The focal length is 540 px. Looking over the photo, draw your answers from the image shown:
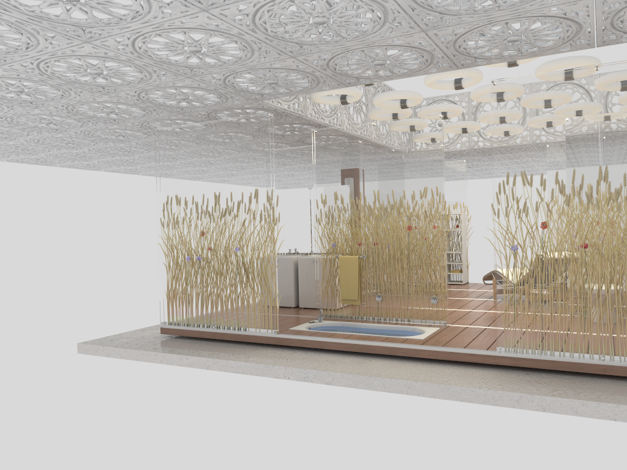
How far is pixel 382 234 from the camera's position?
278 inches

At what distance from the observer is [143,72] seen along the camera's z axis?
5.27 m

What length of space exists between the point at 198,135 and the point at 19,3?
3244 millimetres

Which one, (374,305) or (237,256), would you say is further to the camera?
(374,305)

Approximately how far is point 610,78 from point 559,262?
1.66 m

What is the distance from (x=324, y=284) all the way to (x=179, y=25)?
4.23 metres

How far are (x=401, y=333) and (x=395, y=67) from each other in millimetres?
3056

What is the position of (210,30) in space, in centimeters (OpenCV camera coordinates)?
(-80, -159, 422)

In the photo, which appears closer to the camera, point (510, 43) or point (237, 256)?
point (510, 43)

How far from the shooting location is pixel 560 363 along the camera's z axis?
4.96m

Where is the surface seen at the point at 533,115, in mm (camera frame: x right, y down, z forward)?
(2024, -1104, 5007)

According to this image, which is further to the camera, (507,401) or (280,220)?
(280,220)

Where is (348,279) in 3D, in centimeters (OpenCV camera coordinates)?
(46, 59, 720)

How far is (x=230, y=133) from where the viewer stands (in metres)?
6.62

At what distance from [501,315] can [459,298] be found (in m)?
3.97

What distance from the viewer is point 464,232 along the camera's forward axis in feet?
37.1

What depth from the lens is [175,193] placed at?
23.1 feet

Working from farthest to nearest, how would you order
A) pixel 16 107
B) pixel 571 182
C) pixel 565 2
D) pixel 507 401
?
pixel 16 107 > pixel 571 182 > pixel 507 401 > pixel 565 2

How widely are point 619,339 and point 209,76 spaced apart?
14.9 ft

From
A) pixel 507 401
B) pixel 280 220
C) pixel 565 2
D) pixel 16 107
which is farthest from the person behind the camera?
pixel 280 220

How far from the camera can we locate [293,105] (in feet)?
24.2

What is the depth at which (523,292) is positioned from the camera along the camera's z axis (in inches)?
200

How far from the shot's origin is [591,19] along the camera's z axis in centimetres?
420
